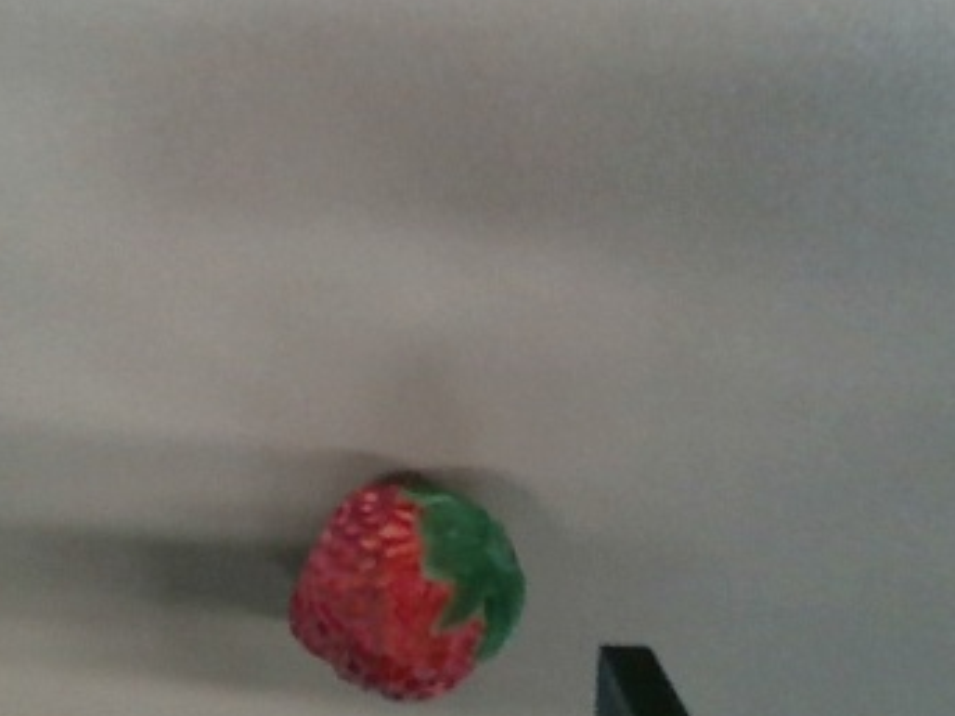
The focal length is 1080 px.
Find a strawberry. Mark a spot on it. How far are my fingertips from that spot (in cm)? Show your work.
Where the fingertips would meet: at (289, 664), depth ≈ 16.4 cm
Strawberry: at (413, 589), depth ≈ 15.8 cm
Forward = object depth - fingertip depth = 15.8 - 16.4 = -0.6 cm
Right of the fingertips ≈ 1.9 cm
Down from the fingertips ≈ -1.3 cm
Distance = sqrt(forward^2 + right^2 + down^2) = sqrt((-0.6)^2 + 1.9^2 + (-1.3)^2) = 2.4 cm
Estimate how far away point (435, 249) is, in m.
0.163
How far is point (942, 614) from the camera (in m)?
0.182
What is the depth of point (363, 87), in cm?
15.6
